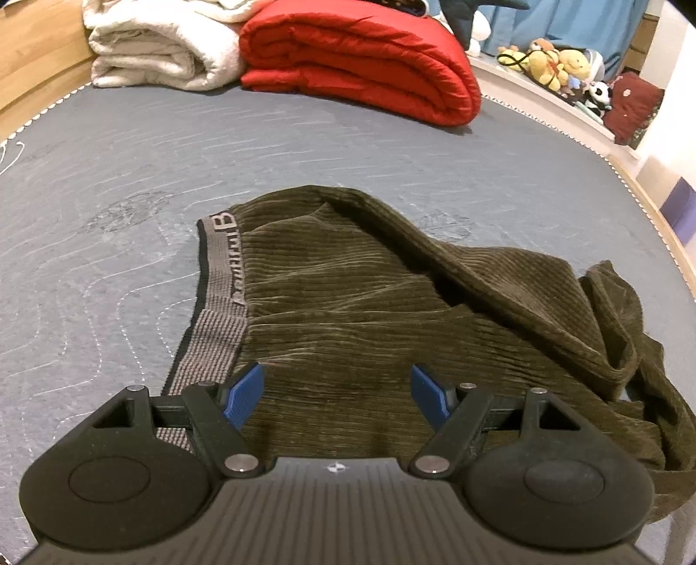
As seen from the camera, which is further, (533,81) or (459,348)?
(533,81)

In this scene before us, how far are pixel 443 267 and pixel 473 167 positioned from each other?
0.394m

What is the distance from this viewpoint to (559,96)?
954 millimetres

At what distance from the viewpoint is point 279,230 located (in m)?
0.331

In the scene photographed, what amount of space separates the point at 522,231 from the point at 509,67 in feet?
4.060

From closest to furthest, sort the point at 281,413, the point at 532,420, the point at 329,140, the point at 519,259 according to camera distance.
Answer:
the point at 532,420, the point at 281,413, the point at 519,259, the point at 329,140

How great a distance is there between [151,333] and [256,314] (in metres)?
0.109

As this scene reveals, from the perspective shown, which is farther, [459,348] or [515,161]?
[515,161]

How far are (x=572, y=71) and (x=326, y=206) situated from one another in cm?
148.6

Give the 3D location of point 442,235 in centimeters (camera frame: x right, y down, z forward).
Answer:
(14.2, -7.5, 42.5)

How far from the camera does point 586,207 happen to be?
2.024 ft

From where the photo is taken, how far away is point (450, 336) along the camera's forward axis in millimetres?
277

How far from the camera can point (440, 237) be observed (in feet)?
1.380

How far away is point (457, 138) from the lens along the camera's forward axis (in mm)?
672

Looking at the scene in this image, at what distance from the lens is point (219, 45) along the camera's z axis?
55.7cm

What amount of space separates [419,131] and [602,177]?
81.3 centimetres

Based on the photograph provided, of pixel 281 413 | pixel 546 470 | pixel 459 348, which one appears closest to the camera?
pixel 546 470

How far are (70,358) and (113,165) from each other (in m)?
0.357

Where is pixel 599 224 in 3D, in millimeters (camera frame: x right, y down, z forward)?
(630, -158, 581)

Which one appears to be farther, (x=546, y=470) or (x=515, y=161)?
(x=515, y=161)

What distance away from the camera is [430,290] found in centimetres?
31.2

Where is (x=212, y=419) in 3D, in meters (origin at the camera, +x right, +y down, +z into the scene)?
(-0.033, 0.034, 0.077)

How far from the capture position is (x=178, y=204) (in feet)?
1.254
